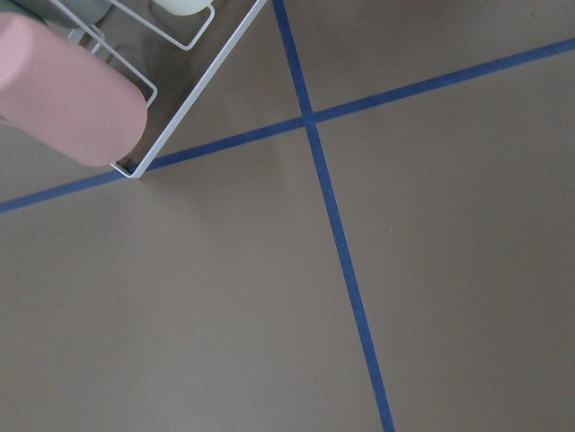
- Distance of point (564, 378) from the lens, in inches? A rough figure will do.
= 14
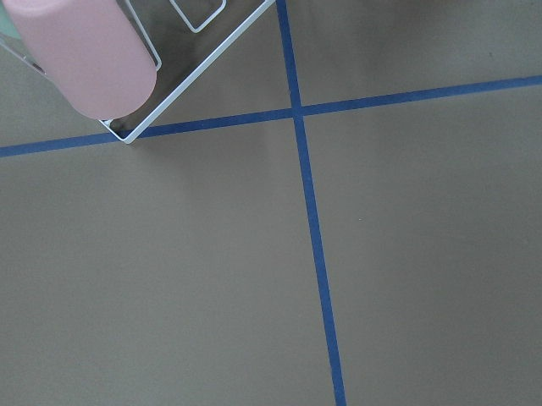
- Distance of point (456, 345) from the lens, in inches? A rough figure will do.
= 15
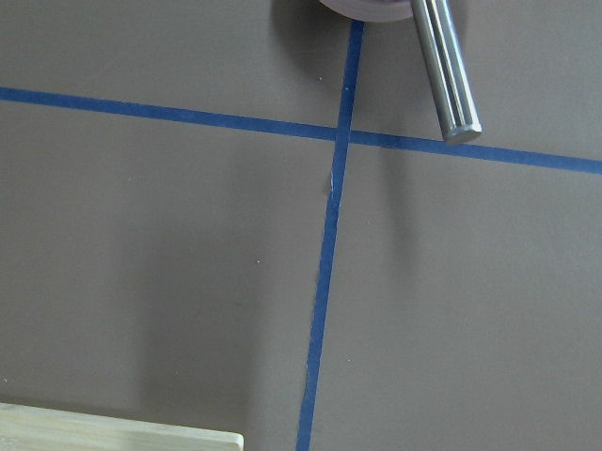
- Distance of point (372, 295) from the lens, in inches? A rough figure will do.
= 13
